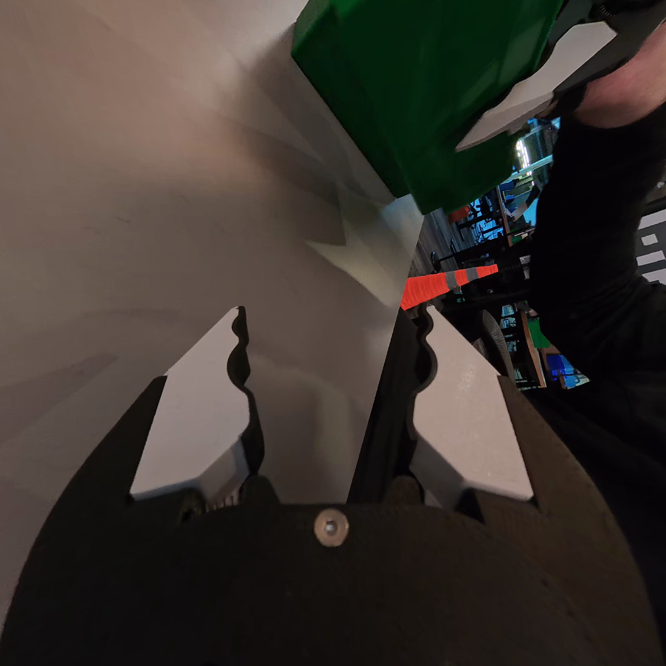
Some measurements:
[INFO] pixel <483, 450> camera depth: 2.6 inches.
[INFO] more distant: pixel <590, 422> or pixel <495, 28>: Pixel <590, 422>.
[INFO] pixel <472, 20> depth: 5.6 inches.
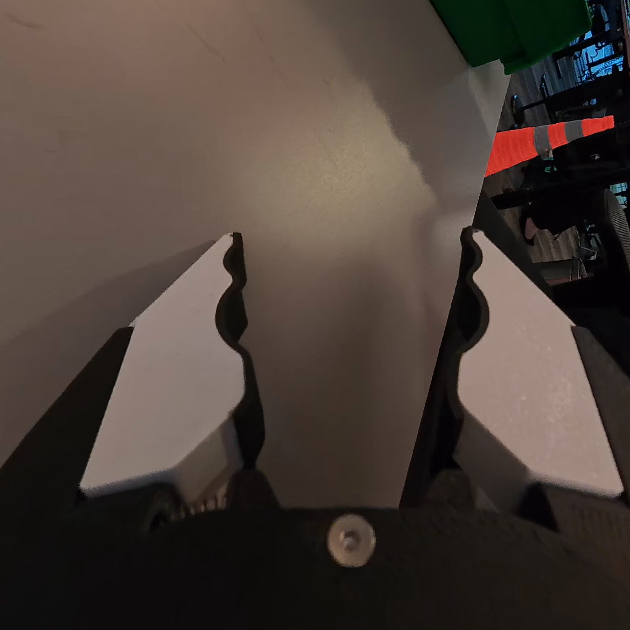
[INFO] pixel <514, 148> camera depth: 59.9 inches.
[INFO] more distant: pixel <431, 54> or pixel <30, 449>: Pixel <431, 54>.
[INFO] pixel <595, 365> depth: 2.9 inches.
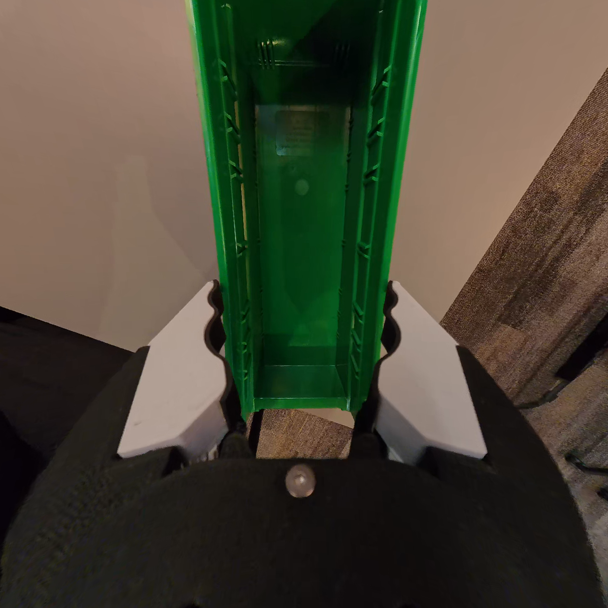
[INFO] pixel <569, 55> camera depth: 10.4 inches.
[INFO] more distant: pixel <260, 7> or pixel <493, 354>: Pixel <493, 354>.
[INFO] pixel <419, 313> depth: 4.1 inches.
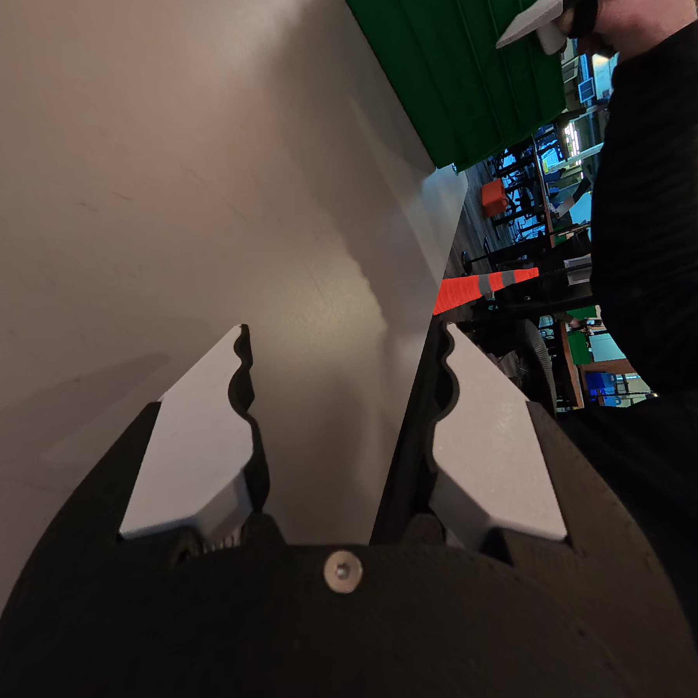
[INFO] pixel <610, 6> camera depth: 13.2 inches.
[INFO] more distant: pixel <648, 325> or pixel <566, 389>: Pixel <566, 389>.
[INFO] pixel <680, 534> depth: 10.1 inches.
